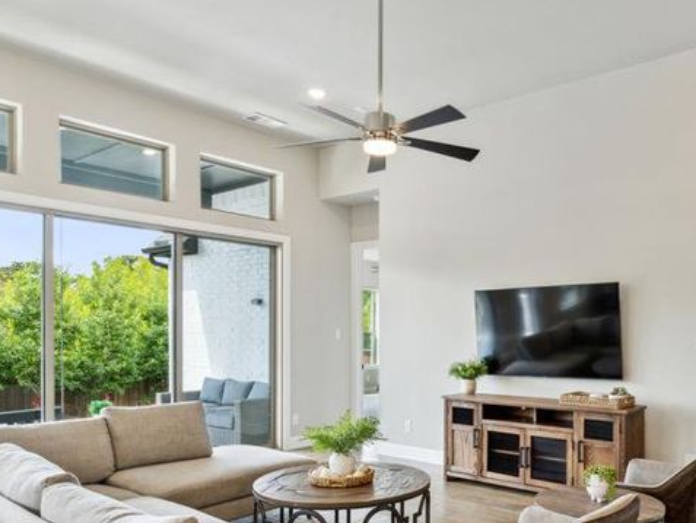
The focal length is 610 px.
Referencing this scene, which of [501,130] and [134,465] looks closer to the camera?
[134,465]

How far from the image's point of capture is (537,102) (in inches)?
225

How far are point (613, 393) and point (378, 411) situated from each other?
331 centimetres

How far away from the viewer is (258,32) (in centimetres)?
487

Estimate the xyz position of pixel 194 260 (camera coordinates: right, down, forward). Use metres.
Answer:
(-1.52, 0.02, 6.68)

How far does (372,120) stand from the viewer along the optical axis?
371 cm

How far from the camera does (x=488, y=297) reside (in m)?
5.84

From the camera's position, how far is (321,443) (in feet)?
11.4

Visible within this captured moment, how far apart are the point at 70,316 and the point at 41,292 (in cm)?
30

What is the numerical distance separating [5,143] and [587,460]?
5.37m

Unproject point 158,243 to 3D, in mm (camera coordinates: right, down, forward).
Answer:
(-1805, -147, 6443)

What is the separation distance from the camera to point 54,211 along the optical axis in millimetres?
5731

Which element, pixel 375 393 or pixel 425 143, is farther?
pixel 375 393

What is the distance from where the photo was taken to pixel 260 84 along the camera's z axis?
231 inches

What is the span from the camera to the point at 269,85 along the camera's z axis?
588 centimetres

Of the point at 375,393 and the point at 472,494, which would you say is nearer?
the point at 472,494

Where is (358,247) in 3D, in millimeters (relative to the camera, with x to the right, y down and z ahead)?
(175, -154, 7962)

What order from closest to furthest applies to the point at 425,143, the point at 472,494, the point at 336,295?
1. the point at 425,143
2. the point at 472,494
3. the point at 336,295

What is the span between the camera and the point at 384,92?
19.1 feet

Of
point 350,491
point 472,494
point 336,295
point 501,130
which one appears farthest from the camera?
point 336,295

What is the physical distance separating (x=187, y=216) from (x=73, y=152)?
3.67 ft

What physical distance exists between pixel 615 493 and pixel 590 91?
379 centimetres

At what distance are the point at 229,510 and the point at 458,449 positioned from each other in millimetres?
2286
